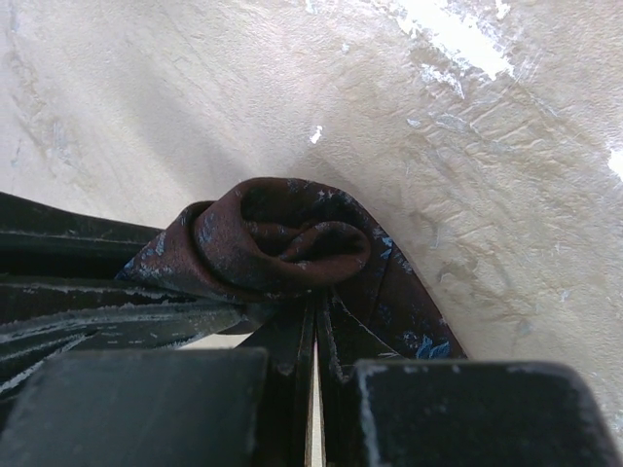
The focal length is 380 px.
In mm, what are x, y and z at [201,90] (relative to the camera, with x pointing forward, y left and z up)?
(166, 51, 65)

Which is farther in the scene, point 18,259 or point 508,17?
point 508,17

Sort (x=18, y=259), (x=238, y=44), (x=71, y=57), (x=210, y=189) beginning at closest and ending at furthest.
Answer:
(x=18, y=259) → (x=238, y=44) → (x=210, y=189) → (x=71, y=57)

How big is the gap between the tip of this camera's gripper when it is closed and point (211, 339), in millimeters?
77

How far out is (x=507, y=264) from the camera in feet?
0.400

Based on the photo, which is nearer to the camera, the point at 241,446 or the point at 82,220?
the point at 241,446

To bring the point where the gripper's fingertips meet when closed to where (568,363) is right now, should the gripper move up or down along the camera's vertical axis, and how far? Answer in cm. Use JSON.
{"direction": "down", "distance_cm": 2.1}

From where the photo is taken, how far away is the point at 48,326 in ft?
0.227

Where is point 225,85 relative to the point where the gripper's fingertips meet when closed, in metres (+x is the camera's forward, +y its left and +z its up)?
(0.010, 0.038, 0.082)

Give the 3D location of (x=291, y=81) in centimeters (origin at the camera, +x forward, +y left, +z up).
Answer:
(14.5, 1.1, 6.0)

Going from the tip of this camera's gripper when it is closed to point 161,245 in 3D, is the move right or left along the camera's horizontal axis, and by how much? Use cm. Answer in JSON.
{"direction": "left", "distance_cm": 3.3}

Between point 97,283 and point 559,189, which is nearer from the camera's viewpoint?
point 97,283

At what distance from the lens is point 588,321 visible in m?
0.114

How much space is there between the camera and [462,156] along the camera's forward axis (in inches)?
4.79

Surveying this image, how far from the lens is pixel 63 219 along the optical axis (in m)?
0.082

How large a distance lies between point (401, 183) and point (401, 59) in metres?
0.040

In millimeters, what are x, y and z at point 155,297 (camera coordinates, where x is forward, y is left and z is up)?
(85, 37, -13)

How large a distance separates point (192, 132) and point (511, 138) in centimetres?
13.1

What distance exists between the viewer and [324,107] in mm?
140

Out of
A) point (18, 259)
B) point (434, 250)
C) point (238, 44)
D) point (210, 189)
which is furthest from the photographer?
point (210, 189)

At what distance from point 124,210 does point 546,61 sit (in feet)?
0.662

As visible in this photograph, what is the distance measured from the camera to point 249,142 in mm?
159

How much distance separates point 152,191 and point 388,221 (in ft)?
0.410

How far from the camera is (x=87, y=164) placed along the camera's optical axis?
216mm

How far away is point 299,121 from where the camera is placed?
147mm

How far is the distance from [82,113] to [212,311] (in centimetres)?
17.7

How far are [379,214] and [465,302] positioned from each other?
0.043 metres
